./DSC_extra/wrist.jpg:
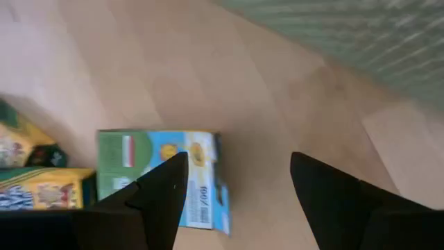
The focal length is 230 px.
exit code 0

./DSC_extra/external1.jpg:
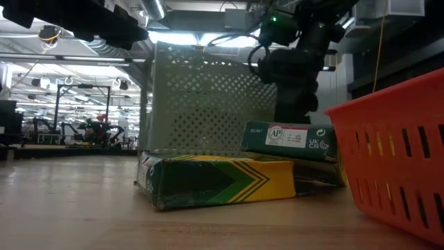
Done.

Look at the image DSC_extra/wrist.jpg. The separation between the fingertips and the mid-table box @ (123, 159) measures 4.3 in.
